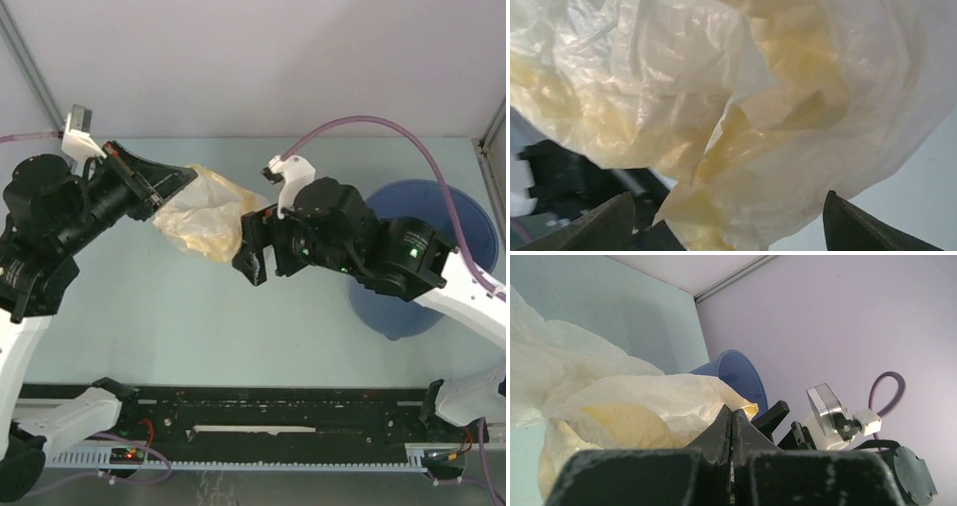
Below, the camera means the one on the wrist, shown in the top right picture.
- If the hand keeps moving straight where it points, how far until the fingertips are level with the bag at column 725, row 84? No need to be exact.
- About 3 cm along the axis.
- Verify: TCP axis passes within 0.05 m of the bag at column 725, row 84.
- yep
